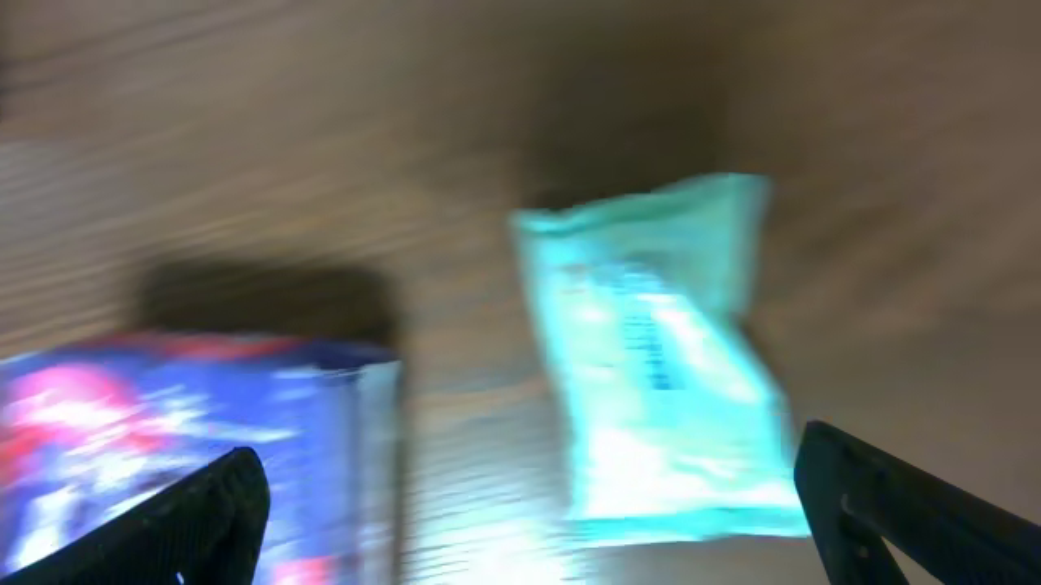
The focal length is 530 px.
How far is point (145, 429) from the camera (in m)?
0.177
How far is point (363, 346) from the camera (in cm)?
21.7
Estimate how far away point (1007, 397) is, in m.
0.189
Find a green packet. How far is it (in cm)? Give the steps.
Pixel: (635, 259)
Edges: (638, 195), (679, 541)
Span in pixels = sqrt((679 - 638)**2 + (541 - 195)**2) = 348 px
Physical span ~ 13.0 cm
Distance from the camera = focal length * physical span / span in pixels = 530 * 13.0 / 348 = 19.8 cm
